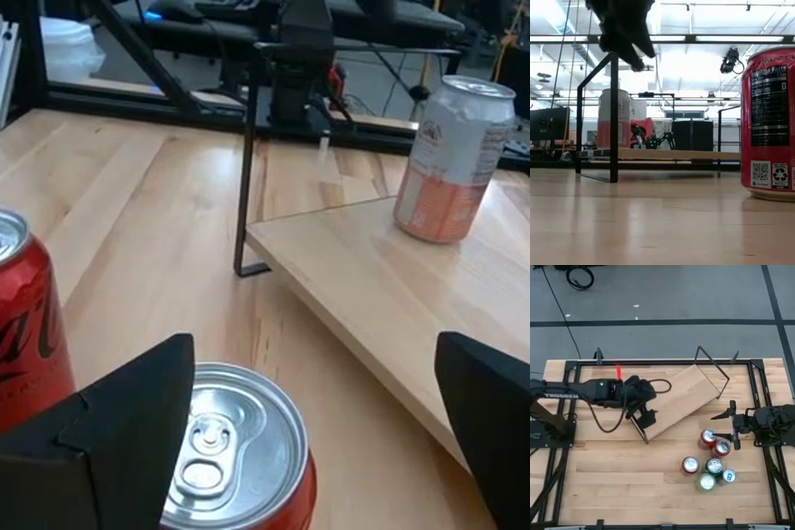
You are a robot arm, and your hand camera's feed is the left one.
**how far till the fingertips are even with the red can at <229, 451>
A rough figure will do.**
7 mm

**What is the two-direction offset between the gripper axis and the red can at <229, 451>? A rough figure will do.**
left: 24 mm; down: 35 mm

